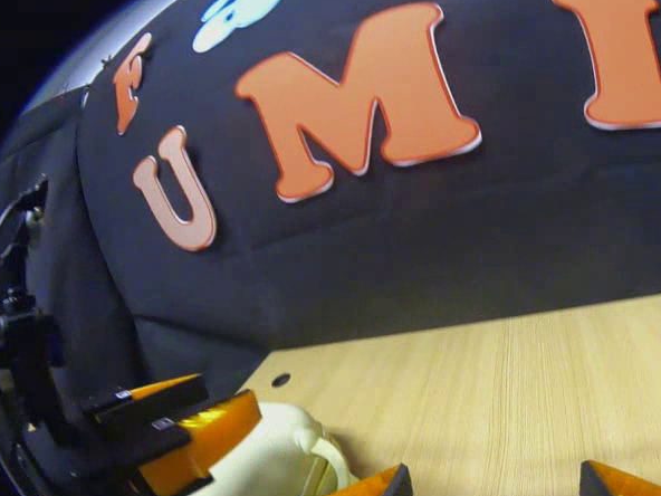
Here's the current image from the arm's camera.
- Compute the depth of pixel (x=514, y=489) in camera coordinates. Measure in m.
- Around 0.289 meters.
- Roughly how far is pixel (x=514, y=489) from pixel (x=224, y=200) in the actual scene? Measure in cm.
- Around 74.1 centimeters.
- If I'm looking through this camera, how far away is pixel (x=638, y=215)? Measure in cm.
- Around 42.6 centimeters.
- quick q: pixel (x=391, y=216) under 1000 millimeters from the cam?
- Yes.
